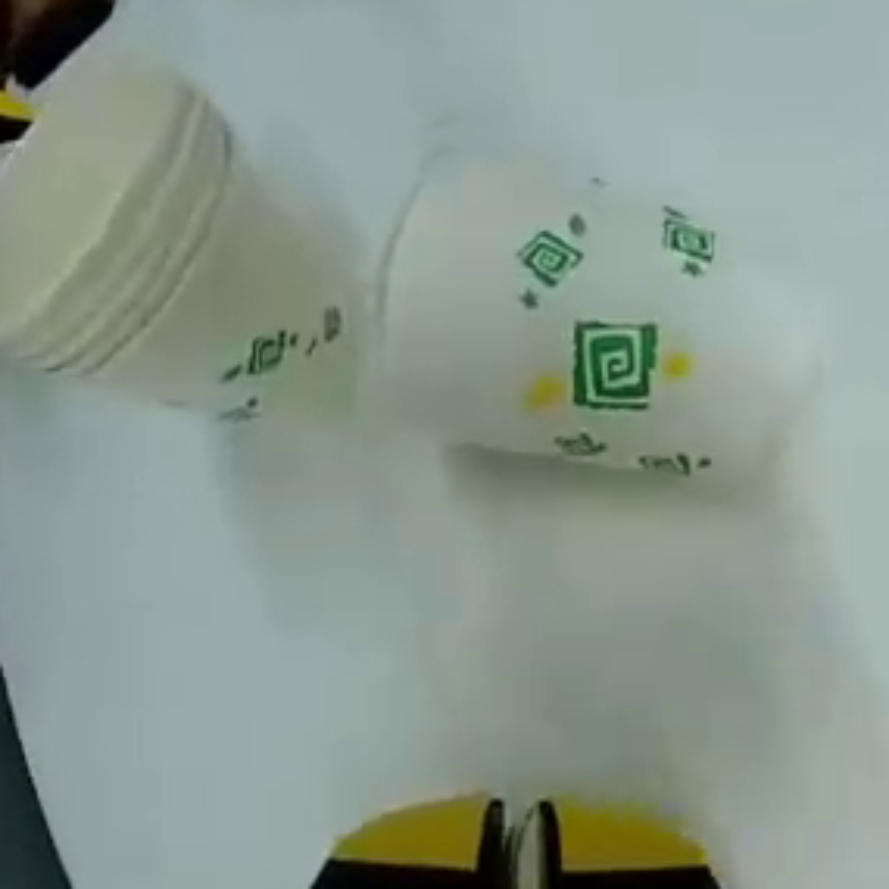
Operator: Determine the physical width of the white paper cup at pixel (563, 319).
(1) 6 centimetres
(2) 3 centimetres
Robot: (1)
